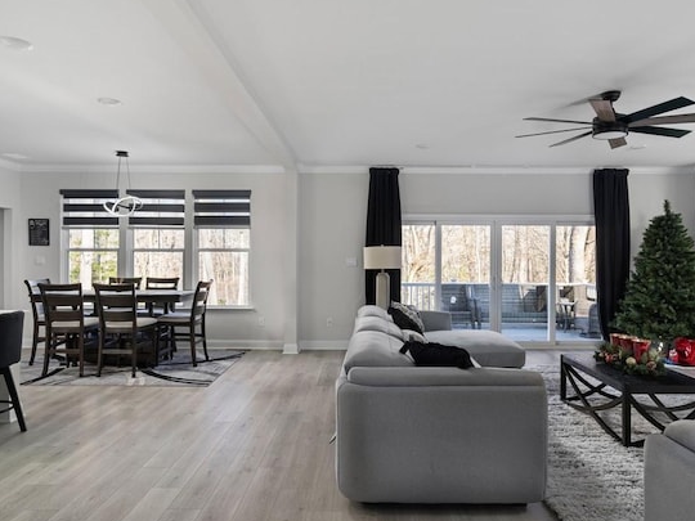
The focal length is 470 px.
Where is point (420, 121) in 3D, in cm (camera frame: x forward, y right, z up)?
(462, 72, 137)

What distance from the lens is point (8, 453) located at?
10.6ft

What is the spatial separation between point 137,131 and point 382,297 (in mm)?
3379

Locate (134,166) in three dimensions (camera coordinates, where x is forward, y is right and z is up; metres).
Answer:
(7.02, -3.09, 1.37)

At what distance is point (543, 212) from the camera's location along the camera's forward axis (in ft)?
22.3

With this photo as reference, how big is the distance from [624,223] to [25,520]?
7203 mm

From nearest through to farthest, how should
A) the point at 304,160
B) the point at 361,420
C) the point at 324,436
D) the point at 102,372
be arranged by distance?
the point at 361,420 → the point at 324,436 → the point at 102,372 → the point at 304,160

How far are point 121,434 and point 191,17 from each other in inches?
113

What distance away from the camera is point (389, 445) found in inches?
92.0

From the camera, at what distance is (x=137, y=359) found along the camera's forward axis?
571 cm

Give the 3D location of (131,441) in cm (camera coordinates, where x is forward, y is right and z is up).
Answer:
(340, -151, -127)

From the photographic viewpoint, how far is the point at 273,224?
22.7 ft

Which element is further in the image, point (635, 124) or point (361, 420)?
point (635, 124)

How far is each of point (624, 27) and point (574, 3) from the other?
0.48m

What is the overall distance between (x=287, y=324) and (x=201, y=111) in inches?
127

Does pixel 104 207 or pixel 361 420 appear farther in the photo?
pixel 104 207

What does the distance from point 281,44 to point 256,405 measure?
2.92 metres

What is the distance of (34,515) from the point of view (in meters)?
2.43

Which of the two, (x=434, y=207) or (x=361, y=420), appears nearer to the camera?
(x=361, y=420)

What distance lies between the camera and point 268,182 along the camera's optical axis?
22.8 ft

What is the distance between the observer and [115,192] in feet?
23.1

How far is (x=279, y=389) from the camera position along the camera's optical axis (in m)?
4.73

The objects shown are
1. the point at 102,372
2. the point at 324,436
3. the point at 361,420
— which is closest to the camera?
the point at 361,420
